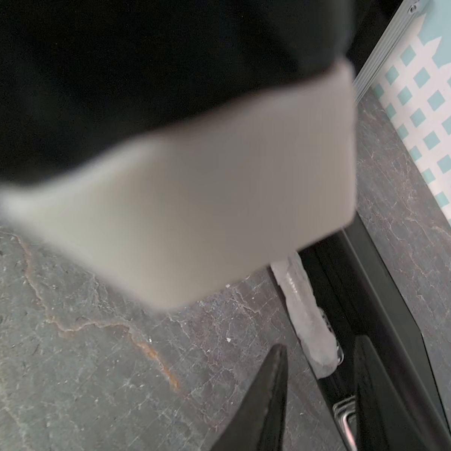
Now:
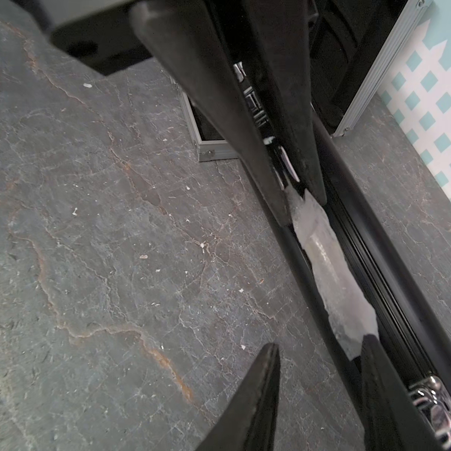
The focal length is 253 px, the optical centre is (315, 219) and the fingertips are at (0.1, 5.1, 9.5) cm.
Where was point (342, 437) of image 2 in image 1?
[319, 421]
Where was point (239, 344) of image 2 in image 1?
[224, 337]
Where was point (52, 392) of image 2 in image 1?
[43, 383]
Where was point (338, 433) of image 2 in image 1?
[316, 418]
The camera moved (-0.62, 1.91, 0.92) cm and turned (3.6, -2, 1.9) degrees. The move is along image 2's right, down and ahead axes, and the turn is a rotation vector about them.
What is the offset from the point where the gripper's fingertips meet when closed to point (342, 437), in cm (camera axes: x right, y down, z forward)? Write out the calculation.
Same point in image 1: (319, 421)
Lens distortion: small, but non-square pixels can throw off triangulation
Depth ≈ 25.7 cm
Right of the camera ≈ 2.7 cm
Down from the camera ≈ 20.8 cm
Offset = (right, down, depth) − fingertips = (2.7, 20.8, 25.7) − (0.1, 5.1, 9.5) = (2.6, 15.7, 16.2) cm
If I closed now, would that point be between the fingertips? no
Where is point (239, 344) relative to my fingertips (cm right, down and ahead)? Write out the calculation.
Same point in image 1: (224, 337)
Lens distortion: small
Corrected for the turn = (224, 337) rotated by (-3.6, 2, -1.9) degrees = (235, 358)
Disparity in y = 358 − 344 = 14 px
Pixels from centre = 358 − 219 = 139 px
Depth = (focal length × move down − pixels from centre × move ahead) ÷ disparity = (253 × 1.91 − 139 × 0.92) ÷ 14 = (483.23 − 127.88) ÷ 14 = 355.35 ÷ 14 = 25.4 cm
Right of the camera ≈ -7.7 cm
Down from the camera ≈ 11.8 cm
Offset = (right, down, depth) − fingertips = (-7.7, 11.8, 25.4) − (0.1, 5.1, 9.5) = (-7.8, 6.7, 15.9) cm
If I closed now, would that point be between the fingertips? no
